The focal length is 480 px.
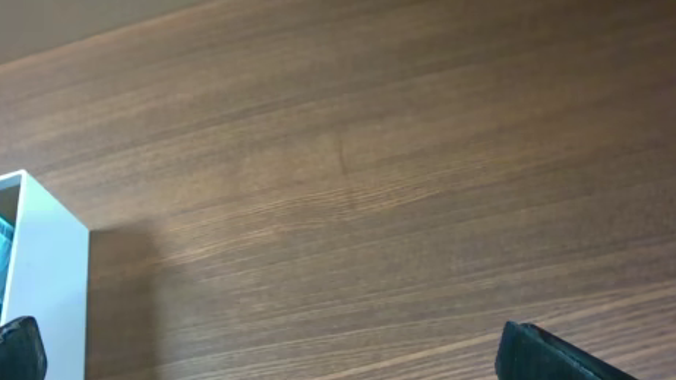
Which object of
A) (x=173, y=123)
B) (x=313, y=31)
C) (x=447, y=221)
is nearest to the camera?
(x=447, y=221)

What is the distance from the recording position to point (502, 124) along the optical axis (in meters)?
0.453

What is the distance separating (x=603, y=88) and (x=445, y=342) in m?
0.288

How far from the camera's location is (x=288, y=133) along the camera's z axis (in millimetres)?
475

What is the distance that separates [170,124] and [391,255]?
27.8cm

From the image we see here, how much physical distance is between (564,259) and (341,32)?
1.101 ft

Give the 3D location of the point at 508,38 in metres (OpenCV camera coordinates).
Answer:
(0.178, -0.160, 0.516)

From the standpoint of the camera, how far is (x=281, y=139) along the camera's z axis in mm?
471

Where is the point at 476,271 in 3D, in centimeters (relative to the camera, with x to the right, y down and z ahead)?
(10.4, 6.1, 37.8)

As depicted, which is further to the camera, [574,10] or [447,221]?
[574,10]

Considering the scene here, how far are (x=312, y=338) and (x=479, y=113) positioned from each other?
0.260 meters

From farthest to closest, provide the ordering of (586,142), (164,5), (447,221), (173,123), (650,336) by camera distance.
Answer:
(164,5) → (173,123) → (586,142) → (447,221) → (650,336)

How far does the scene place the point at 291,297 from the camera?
1.246 ft

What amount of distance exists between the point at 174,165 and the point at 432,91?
0.888 ft

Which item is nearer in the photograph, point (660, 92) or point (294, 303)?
point (294, 303)

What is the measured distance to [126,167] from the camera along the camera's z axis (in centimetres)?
47.2

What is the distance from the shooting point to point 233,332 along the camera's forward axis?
1.207 feet

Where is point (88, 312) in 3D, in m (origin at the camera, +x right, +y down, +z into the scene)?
(-0.213, 0.105, 0.387)

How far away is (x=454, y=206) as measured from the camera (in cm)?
41.1

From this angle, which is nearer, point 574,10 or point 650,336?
point 650,336

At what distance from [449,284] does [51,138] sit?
1.483ft

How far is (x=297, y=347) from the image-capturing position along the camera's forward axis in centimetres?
35.9

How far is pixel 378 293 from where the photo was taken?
37.6 cm
